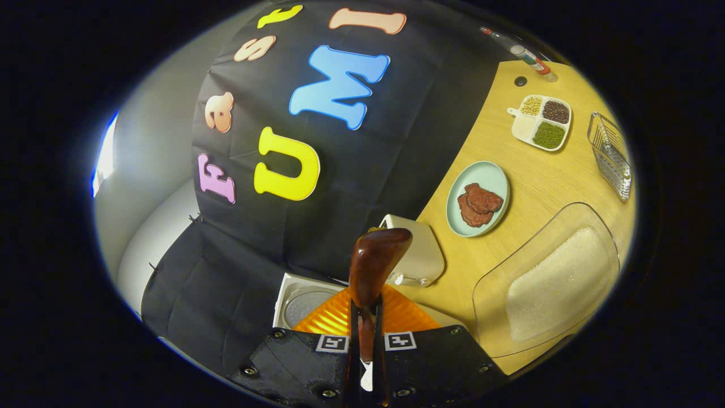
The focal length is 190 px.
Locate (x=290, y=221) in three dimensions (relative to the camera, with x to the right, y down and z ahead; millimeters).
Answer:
(-372, 80, 853)

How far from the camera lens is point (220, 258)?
1.115 m

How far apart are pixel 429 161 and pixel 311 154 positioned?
43.6 cm

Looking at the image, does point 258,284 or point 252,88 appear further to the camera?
point 258,284

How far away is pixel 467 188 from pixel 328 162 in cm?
49.0

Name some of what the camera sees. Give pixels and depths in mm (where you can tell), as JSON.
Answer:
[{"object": "spoon", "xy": [375, 266], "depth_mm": 83}, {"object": "rice tub", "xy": [558, 281]}, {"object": "lid", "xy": [302, 300]}]

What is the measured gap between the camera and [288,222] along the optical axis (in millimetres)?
860

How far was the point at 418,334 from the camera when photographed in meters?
0.060

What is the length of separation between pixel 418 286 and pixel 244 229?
3.440 ft

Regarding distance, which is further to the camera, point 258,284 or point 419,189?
point 258,284

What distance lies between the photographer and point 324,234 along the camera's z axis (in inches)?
34.25

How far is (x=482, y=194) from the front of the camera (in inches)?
14.70

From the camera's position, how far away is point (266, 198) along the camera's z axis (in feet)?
2.607

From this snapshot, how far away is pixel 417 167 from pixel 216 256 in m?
1.617

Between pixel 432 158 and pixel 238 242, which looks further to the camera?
pixel 238 242

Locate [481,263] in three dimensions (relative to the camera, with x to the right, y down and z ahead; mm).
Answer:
(263, 143, 327)

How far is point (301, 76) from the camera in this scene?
0.463 m

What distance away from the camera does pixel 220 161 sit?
2.301 feet
